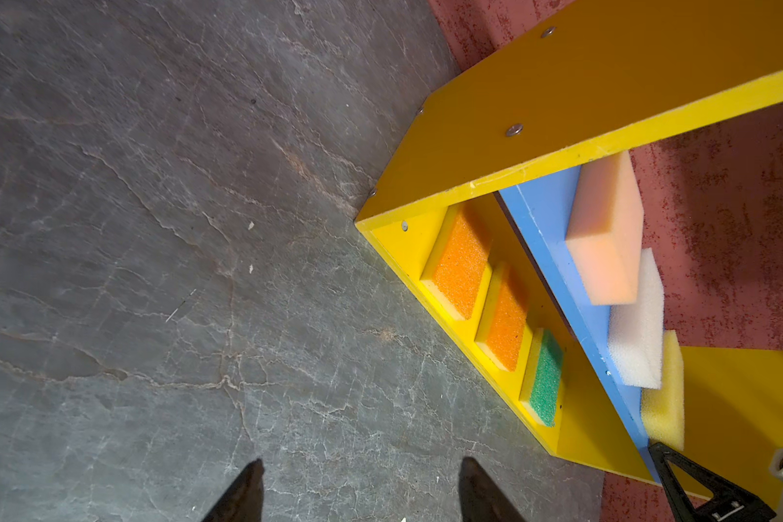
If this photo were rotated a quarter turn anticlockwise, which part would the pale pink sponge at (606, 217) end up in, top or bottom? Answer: top
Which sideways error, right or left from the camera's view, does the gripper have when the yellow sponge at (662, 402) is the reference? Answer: left
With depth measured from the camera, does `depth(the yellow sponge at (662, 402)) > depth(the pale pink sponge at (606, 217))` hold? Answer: yes
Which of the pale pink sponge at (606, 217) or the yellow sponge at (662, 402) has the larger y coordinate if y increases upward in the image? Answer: the pale pink sponge
